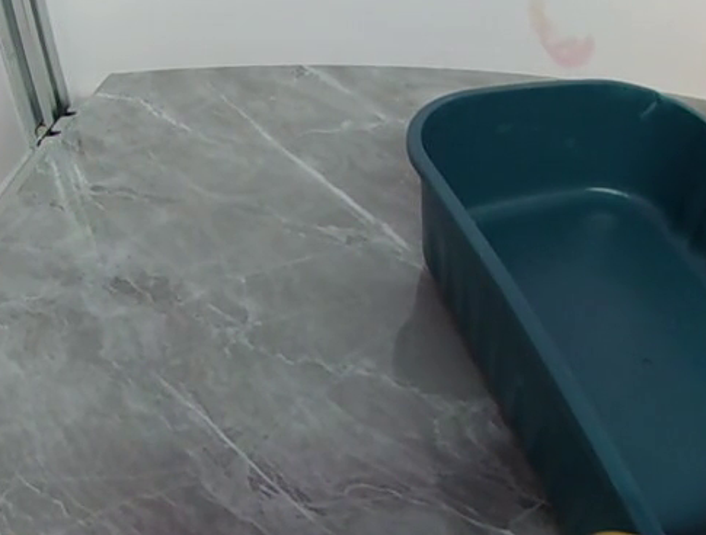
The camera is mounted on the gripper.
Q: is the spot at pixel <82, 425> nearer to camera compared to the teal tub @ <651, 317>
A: Yes
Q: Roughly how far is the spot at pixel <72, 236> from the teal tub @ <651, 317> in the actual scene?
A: Approximately 28.7 cm
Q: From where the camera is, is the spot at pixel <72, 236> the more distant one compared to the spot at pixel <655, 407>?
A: Yes
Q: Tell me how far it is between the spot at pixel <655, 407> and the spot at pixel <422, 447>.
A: Approximately 9.5 cm
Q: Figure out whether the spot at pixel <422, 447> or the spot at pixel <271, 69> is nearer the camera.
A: The spot at pixel <422, 447>
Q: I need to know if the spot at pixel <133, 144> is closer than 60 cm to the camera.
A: Yes
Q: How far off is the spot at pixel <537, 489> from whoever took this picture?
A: Approximately 19.6 cm
